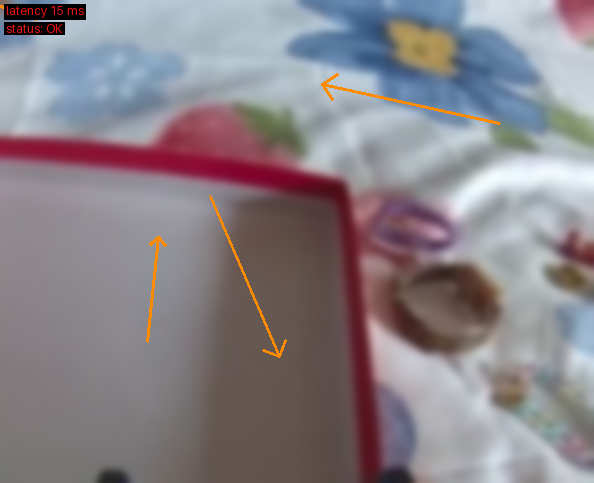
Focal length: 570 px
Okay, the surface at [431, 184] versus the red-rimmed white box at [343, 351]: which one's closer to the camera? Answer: the red-rimmed white box at [343, 351]
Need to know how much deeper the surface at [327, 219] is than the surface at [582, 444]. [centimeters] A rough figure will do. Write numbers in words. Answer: seven centimetres
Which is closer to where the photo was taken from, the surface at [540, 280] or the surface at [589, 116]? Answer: the surface at [540, 280]
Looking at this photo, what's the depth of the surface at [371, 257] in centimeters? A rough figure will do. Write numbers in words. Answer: thirty-three centimetres
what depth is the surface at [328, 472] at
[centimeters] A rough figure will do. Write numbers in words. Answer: twenty centimetres
